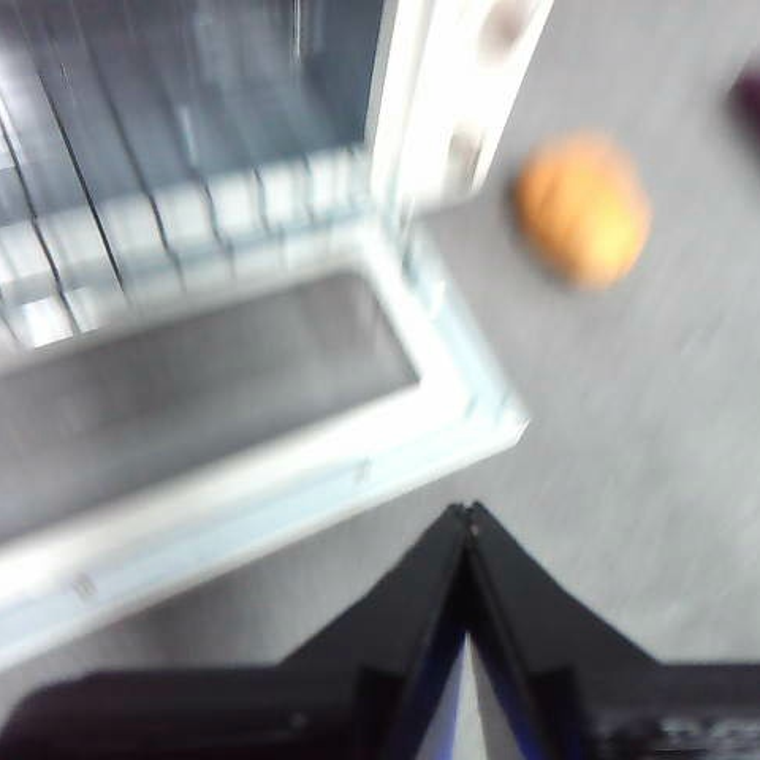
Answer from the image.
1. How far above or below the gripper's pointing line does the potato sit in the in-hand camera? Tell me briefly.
1.7 centimeters up in the tool frame.
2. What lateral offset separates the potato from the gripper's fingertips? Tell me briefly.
Around 6.8 centimeters right.
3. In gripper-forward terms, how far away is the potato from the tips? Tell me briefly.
32.3 centimeters or so.
